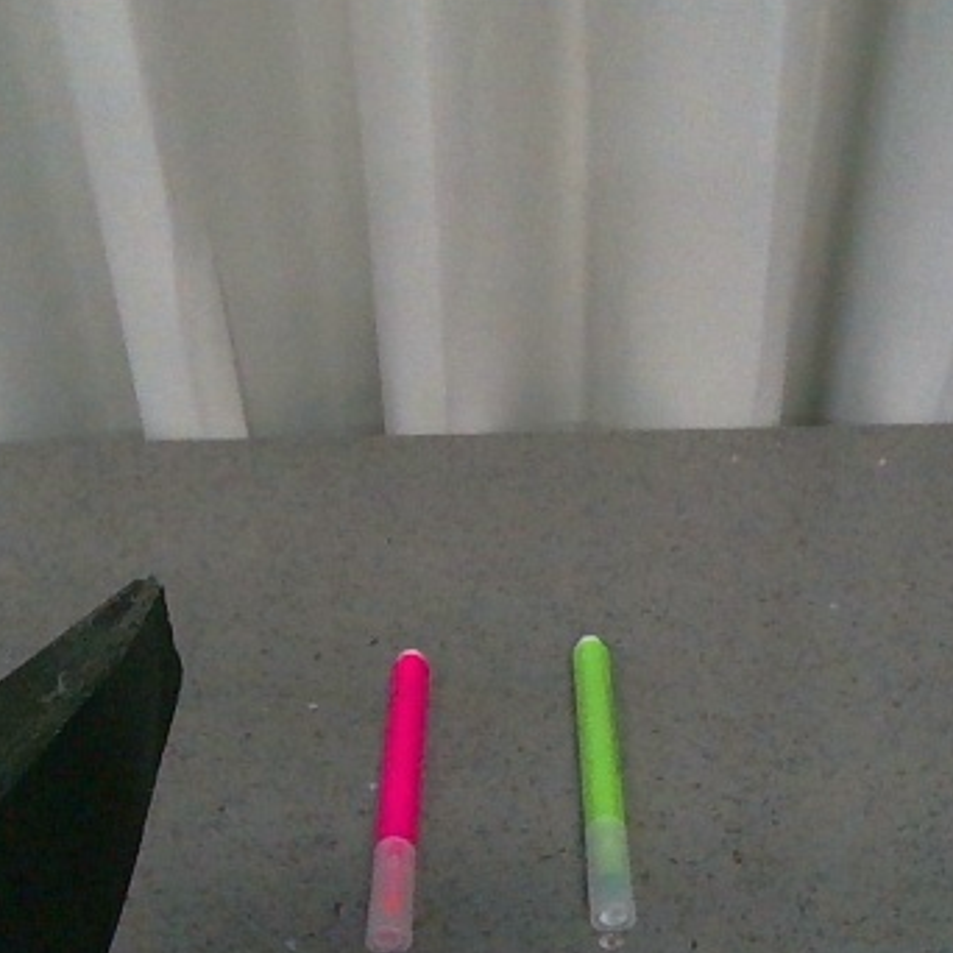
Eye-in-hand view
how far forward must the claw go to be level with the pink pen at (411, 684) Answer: 0.265 m forward.
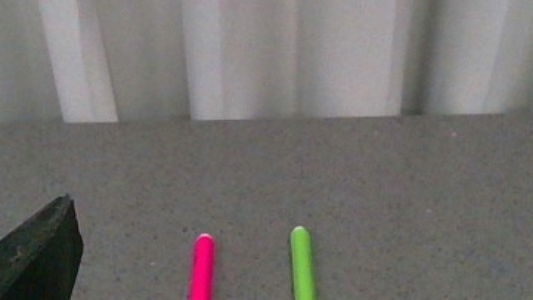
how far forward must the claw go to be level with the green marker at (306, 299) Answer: 0.216 m forward.
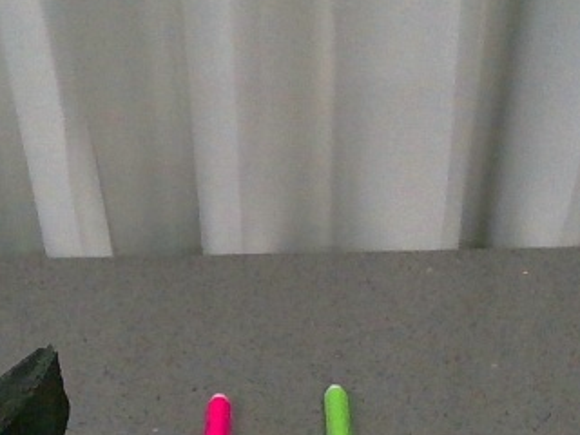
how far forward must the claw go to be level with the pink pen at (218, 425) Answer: 0.256 m forward.
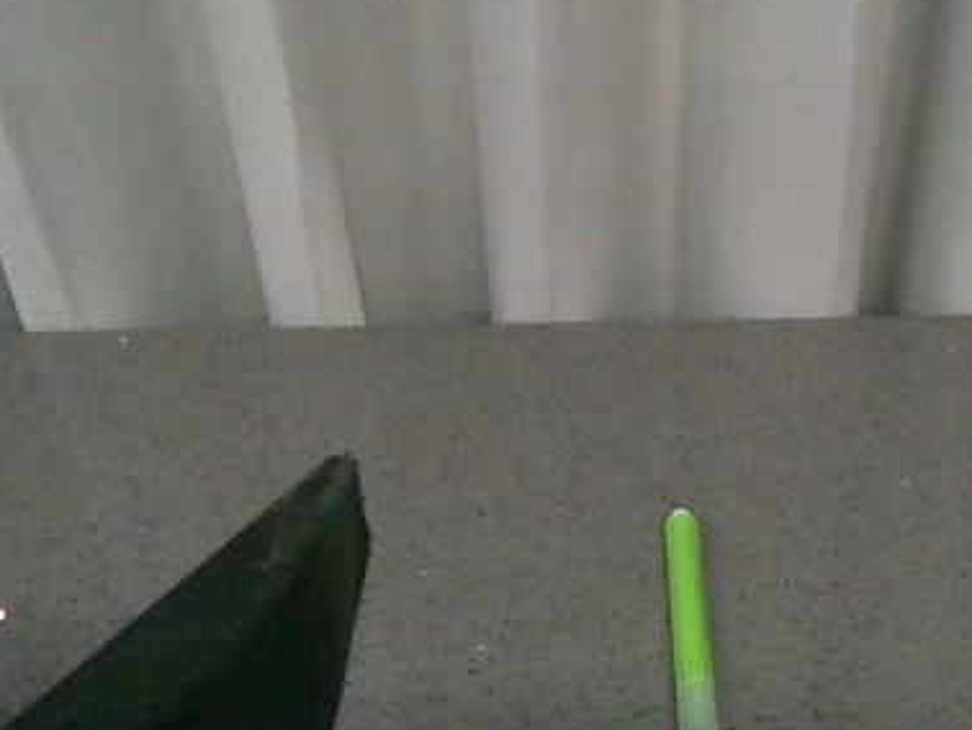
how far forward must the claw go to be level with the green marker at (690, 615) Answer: 0.224 m forward.
